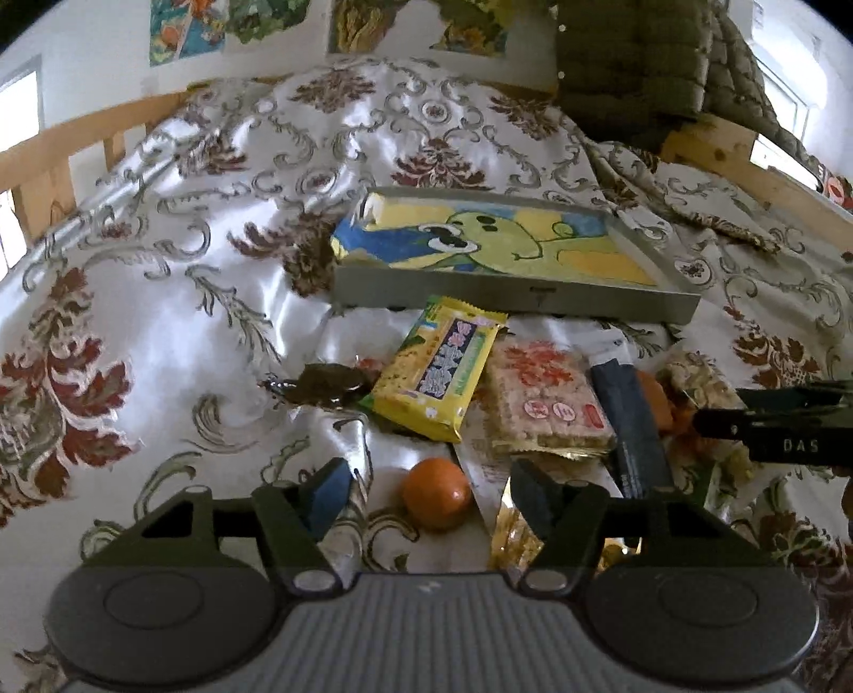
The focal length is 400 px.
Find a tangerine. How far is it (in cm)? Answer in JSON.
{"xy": [437, 493], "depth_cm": 17.3}
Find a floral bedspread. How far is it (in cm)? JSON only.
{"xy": [176, 320], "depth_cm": 21.5}
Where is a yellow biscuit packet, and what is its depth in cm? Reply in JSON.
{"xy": [440, 373], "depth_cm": 23.2}
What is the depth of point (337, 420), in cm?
20.6
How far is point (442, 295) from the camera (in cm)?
31.0
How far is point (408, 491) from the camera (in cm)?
17.5
